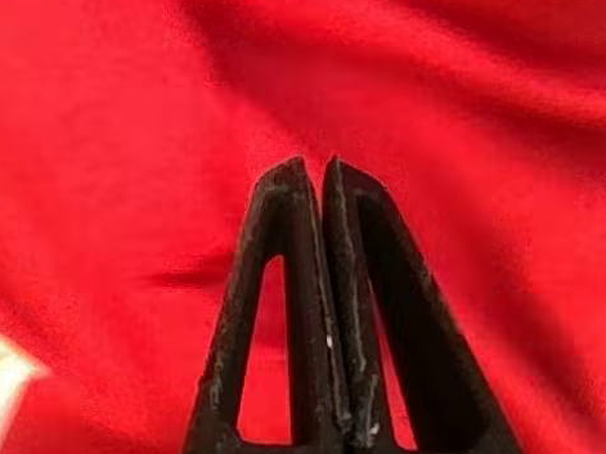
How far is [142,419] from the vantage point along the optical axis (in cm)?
15.6

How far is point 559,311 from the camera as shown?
0.467 feet

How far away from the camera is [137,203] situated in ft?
0.504

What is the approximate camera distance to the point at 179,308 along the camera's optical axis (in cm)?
15.8

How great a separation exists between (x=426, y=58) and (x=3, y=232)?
8.3 cm

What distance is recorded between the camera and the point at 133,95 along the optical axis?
15.0cm

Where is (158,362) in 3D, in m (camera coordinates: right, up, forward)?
(-0.027, -0.025, 0.156)

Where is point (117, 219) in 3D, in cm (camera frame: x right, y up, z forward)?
(-3.5, 0.2, 15.4)

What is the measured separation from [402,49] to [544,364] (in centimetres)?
5.8

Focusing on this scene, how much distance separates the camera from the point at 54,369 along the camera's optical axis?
15.6 cm

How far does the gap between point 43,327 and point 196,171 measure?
42mm

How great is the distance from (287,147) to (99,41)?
0.040 meters

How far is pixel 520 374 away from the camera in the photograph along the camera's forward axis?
0.474 feet

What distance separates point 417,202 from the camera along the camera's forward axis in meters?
0.144

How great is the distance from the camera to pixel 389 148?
0.467 feet

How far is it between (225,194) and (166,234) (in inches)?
0.59

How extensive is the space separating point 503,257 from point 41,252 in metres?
0.083

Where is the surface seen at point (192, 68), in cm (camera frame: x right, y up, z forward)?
(-2.0, 2.8, 14.3)
